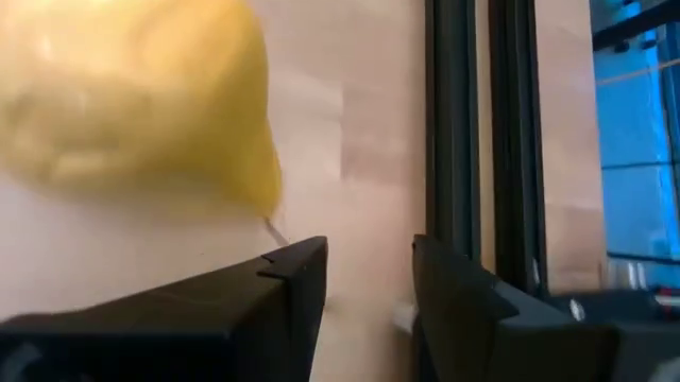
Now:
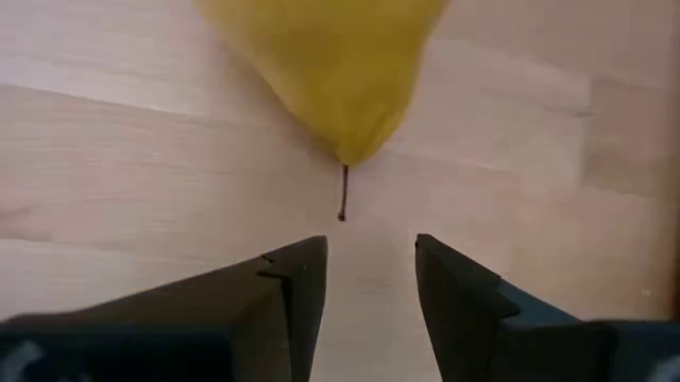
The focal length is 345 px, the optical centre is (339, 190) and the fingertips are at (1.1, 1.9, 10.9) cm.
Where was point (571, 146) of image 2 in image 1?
[330, 146]
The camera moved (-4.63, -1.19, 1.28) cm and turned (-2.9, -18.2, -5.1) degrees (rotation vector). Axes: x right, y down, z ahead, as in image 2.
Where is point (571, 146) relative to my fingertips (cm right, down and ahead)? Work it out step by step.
Match in image 1: (330, 146)
Lens distortion: small
With the camera's turn undone = (330, 146) rotated by (2.9, 18.2, 5.1) degrees = (448, 130)
Parallax in x = 448 − 571 = -123 px
Pixels from centre = 448 − 339 = 109 px
Depth = (focal length × move right − pixels from centre × move ahead) ÷ parallax = (345 × (-4.63) − 109 × 1.28) ÷ (-123) = (-1597.35 − 139.52) ÷ (-123) = -1736.87 ÷ (-123) = 14.1 cm
Right of the camera = (x − centre x) × depth ÷ focal length = (571 − 339) × 14.1 ÷ 345 = 9.5 cm
Down from the camera = (y − centre y) × depth ÷ focal length = (146 − 190) × 14.1 ÷ 345 = -1.8 cm
From the fingertips = (right, down, depth) − fingertips = (9.5, -1.8, 14.1) − (1.1, 1.9, 10.9) = (8.4, -3.7, 3.2) cm
Would closing now pinch that exact spot? no
